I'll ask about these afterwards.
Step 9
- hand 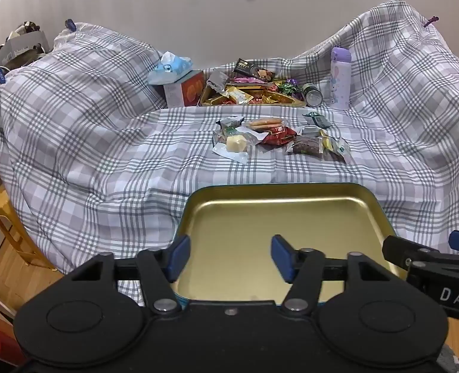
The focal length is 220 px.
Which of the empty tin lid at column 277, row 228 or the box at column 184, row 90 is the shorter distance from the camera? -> The empty tin lid is in front.
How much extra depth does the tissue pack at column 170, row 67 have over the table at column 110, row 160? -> 10.6 cm farther.
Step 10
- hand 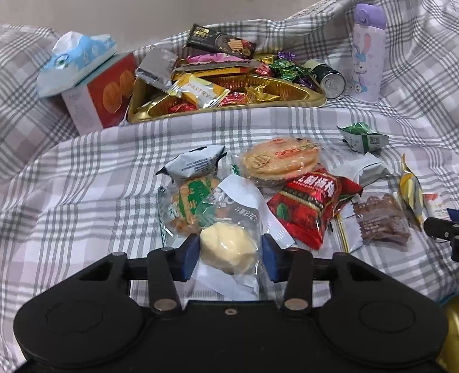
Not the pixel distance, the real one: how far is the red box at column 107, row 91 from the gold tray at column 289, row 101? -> Roughly 26.9 cm.
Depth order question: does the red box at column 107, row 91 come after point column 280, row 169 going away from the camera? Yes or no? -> Yes
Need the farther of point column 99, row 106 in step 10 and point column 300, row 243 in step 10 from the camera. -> I think point column 99, row 106 in step 10.
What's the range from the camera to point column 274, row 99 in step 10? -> Estimated at 28.2 cm.
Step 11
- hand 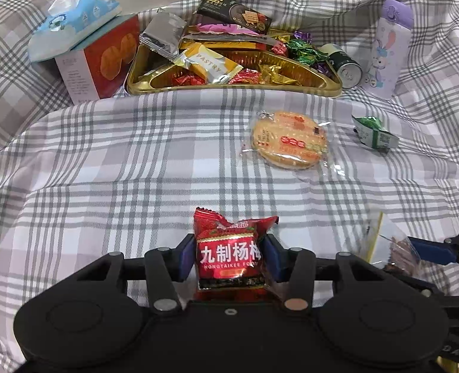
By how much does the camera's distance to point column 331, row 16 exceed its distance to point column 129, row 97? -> By about 5.6 cm.
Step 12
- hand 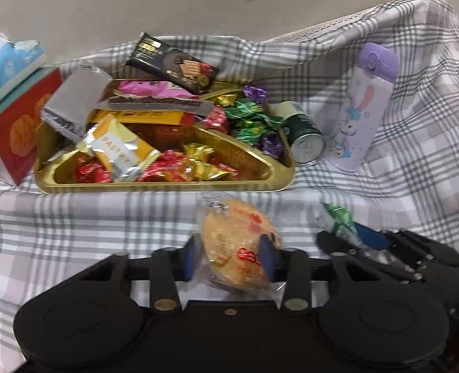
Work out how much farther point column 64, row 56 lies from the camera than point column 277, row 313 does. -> 17.6 cm behind.
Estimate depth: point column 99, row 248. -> 16.3 cm or so.
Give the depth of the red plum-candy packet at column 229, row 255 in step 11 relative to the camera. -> The camera is 12.3 cm from the red plum-candy packet at column 229, row 255 in step 11.
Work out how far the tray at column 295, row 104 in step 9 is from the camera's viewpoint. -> About 55.2 cm from the camera.
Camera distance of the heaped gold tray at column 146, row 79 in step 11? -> I'd say 24.1 cm.
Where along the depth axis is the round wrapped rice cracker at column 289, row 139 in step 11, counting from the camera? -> Close to 20.4 cm.
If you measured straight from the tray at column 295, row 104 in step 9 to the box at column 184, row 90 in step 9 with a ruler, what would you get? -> Best guess: 31.0 cm.
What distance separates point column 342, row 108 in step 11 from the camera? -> The camera is 25.1 cm from point column 342, row 108 in step 11.
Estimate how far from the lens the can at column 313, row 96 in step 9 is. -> About 58.1 cm.
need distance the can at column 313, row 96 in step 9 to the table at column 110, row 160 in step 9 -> About 56.6 cm, straight-line.
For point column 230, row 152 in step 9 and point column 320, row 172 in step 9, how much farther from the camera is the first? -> I'd say 6.9 cm.
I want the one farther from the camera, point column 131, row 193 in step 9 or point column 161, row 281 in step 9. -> point column 131, row 193 in step 9
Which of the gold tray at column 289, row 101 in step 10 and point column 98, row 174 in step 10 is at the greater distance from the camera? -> That would be the gold tray at column 289, row 101 in step 10.
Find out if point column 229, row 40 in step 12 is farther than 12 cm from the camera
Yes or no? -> Yes
